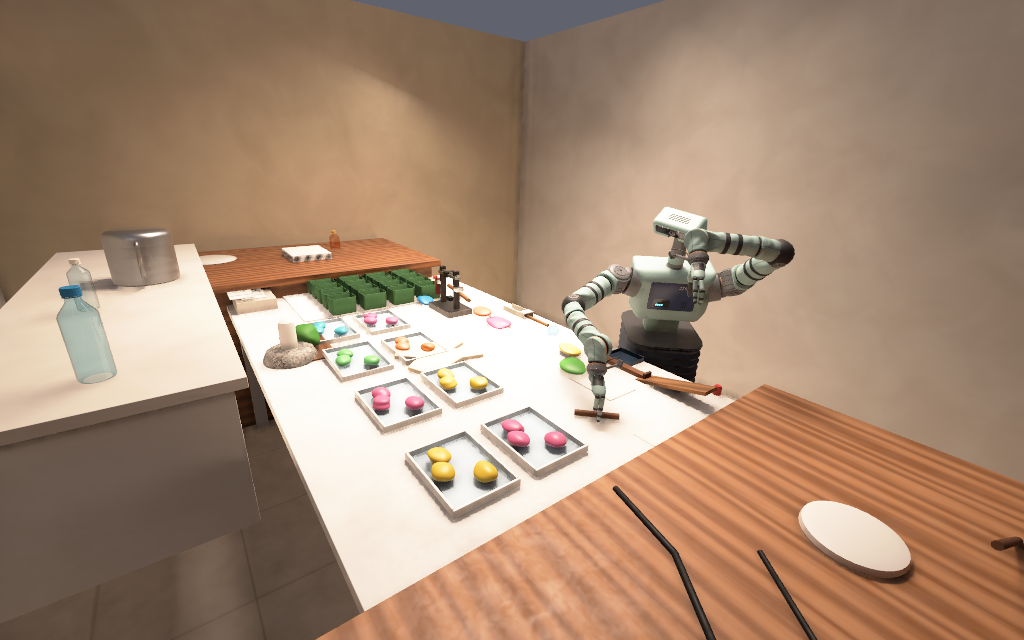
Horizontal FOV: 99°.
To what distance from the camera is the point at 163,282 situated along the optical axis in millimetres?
1771

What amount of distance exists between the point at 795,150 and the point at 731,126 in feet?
1.40

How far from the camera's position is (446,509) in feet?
3.29

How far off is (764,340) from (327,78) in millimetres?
3531

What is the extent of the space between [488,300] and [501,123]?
2.38 m

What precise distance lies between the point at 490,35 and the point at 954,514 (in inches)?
167.12

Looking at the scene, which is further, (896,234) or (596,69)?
(596,69)

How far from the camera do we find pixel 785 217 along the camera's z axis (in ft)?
8.51

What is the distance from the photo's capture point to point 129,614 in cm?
149.9

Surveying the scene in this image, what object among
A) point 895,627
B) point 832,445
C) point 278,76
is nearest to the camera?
point 895,627

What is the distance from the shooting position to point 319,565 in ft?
5.58

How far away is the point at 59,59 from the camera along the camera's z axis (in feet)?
7.85

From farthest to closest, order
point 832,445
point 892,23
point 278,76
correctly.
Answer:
1. point 278,76
2. point 892,23
3. point 832,445

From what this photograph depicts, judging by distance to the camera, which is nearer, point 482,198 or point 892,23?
point 892,23

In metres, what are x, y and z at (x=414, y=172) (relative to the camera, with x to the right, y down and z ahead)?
(-0.839, -1.270, 3.772)

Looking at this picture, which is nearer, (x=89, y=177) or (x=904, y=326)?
(x=904, y=326)

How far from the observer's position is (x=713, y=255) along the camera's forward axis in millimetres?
2987

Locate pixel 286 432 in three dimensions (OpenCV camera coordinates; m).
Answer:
(-0.652, 0.325, 1.267)

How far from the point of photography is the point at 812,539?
929 mm

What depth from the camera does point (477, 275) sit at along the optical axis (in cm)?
448.0

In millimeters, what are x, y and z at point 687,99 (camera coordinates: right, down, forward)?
(1175, -1477, 2935)

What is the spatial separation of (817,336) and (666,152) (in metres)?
1.57

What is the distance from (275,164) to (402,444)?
277.7 centimetres
